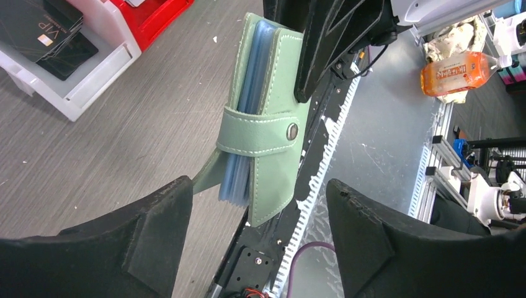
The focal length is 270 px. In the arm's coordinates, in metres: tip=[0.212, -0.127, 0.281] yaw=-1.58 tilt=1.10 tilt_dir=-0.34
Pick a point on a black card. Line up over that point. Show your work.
Black card: at (79, 49)
Spot straight below the gripper: (258, 182)
Gap right in the picture ≈ -0.101 m
Gap up in the picture ≈ 0.164 m
Picture right, in the arm's axes = (cos(yaw), sin(yaw)) = (cos(-1.58), sin(-1.58)) = (-0.009, -1.000)
Picture up, in the arm's axes = (-sin(yaw), cos(yaw)) = (1.000, -0.009)
Move = gap right × picture right + gap up × picture up = -0.101 × (-0.009, -1.000) + 0.164 × (1.000, -0.009) = (0.165, 0.100) m
Target = tip + move = (0.212, -0.127) + (0.165, 0.100) = (0.377, -0.027) m
Distance to move = √(0.165² + 0.100²) = 0.193 m
Lined up before moving (within 0.02 m)? 0.193 ≥ 0.02, so no
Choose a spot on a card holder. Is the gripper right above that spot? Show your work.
Card holder: at (262, 136)
Spot straight below the gripper: (258, 182)
Gap right in the picture ≈ -0.011 m
Gap up in the picture ≈ 0.022 m
Picture right, in the arm's axes = (cos(yaw), sin(yaw)) = (cos(-1.58), sin(-1.58)) = (-0.009, -1.000)
Picture up, in the arm's axes = (-sin(yaw), cos(yaw)) = (1.000, -0.009)
Move = gap right × picture right + gap up × picture up = -0.011 × (-0.009, -1.000) + 0.022 × (1.000, -0.009) = (0.022, 0.011) m
Target = tip + move = (0.212, -0.127) + (0.022, 0.011) = (0.234, -0.116) m
Distance to move = √(0.022² + 0.011²) = 0.025 m
Lined up (within 0.02 m)? 0.025 ≥ 0.02, so no
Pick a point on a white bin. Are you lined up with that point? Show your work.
White bin: at (72, 94)
Spot straight below the gripper: (258, 182)
Gap right in the picture ≈ -0.101 m
Gap up in the picture ≈ 0.095 m
Picture right, in the arm's axes = (cos(yaw), sin(yaw)) = (cos(-1.58), sin(-1.58)) = (-0.009, -1.000)
Picture up, in the arm's axes = (-sin(yaw), cos(yaw)) = (1.000, -0.009)
Move = gap right × picture right + gap up × picture up = -0.101 × (-0.009, -1.000) + 0.095 × (1.000, -0.009) = (0.096, 0.100) m
Target = tip + move = (0.212, -0.127) + (0.096, 0.100) = (0.308, -0.027) m
Distance to move = √(0.096² + 0.100²) = 0.139 m
Lined up (within 0.02 m)? 0.139 ≥ 0.02, so no
